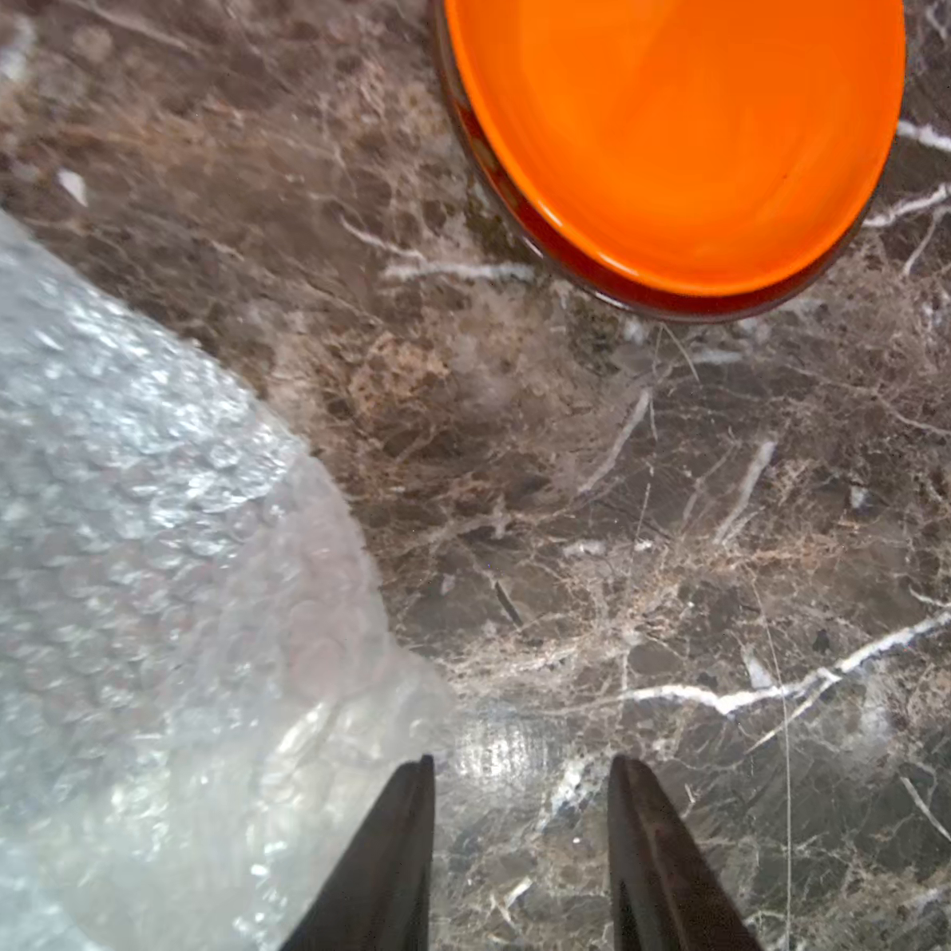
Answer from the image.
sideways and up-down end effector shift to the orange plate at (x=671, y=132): right: 4.9 centimeters / up: 10.5 centimeters
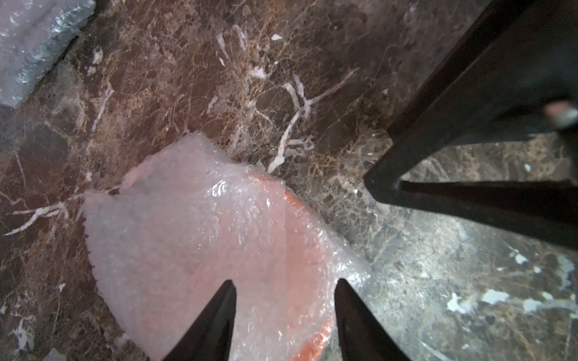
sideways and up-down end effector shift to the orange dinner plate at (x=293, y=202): right: 0.7 centimeters / up: 0.4 centimeters
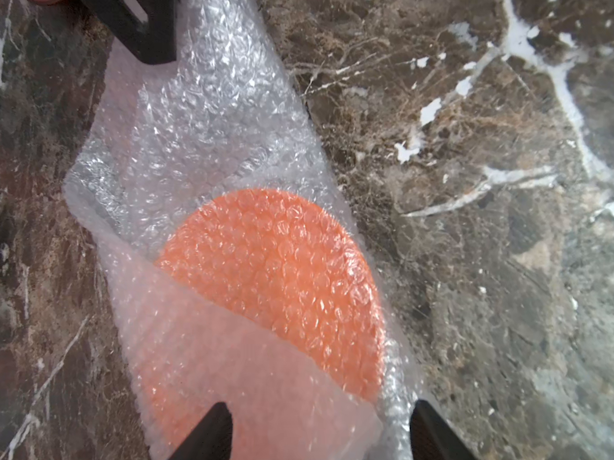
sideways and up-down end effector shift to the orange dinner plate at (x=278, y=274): left: 2.2 centimeters / up: 0.5 centimeters
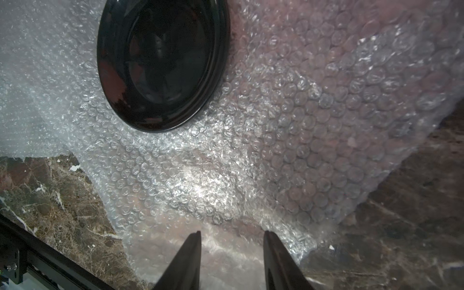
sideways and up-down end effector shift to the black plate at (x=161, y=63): left: 6.8 centimeters / up: 8.7 centimeters
